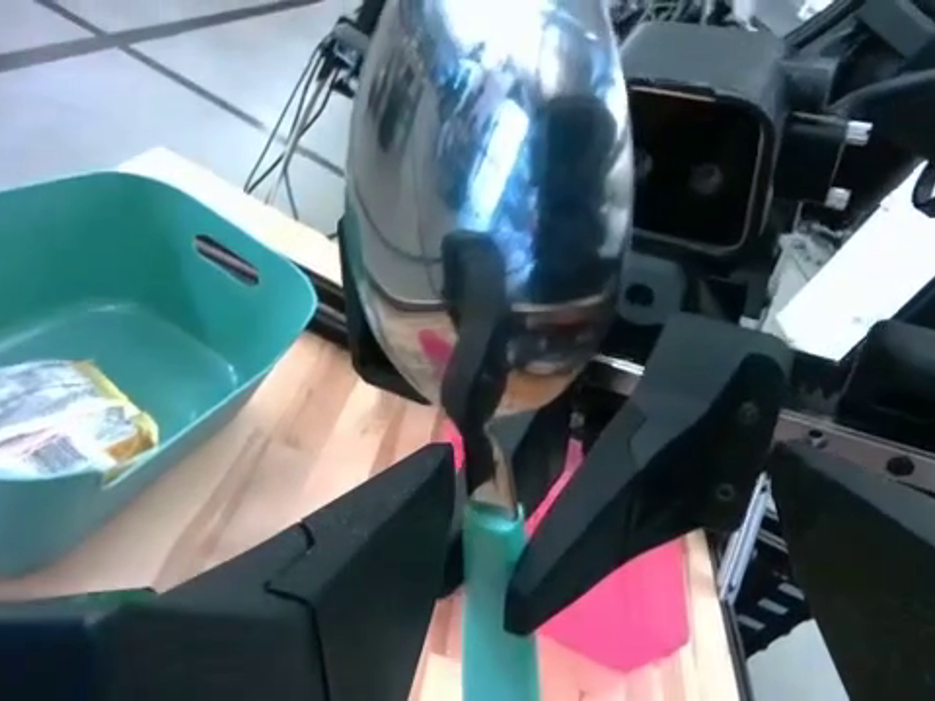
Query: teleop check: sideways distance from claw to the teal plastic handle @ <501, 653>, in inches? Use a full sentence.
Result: The left-right offset of the teal plastic handle @ <501, 653> with respect to the end effector is 0.8 in left.
